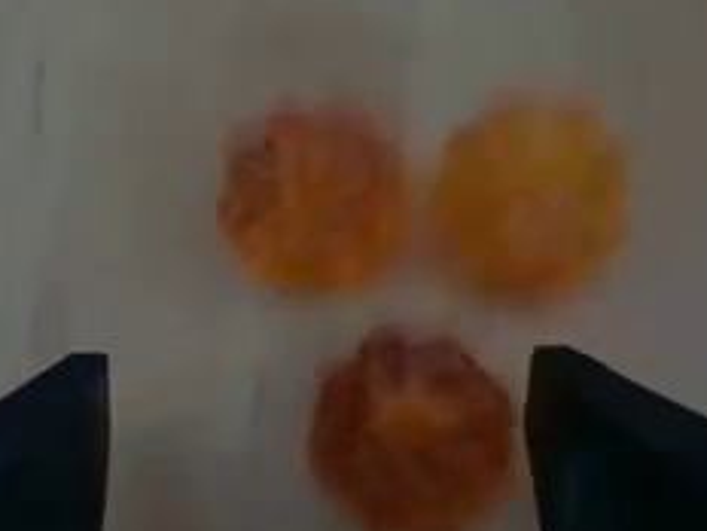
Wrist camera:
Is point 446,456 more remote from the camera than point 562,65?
No
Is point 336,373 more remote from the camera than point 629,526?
Yes
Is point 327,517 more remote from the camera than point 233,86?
No
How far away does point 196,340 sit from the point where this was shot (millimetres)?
123 millimetres
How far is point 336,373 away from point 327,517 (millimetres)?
17 millimetres
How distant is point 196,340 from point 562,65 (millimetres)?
60 millimetres
